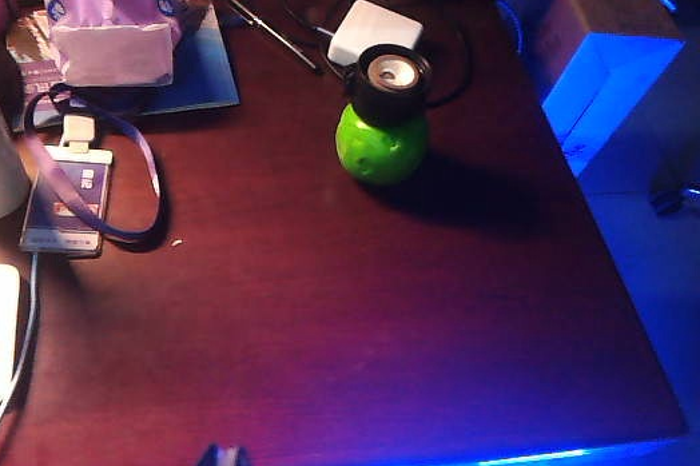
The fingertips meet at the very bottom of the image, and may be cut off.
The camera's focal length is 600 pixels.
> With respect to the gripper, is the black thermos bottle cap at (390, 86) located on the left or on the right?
right
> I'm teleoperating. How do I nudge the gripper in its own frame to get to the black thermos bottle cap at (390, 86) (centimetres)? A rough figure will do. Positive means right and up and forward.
[+9, -6, +40]
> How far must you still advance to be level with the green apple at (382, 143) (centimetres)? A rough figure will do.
40
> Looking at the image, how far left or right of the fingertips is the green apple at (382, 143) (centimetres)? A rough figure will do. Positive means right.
+9
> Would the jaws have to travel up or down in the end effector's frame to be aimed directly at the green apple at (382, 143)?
down
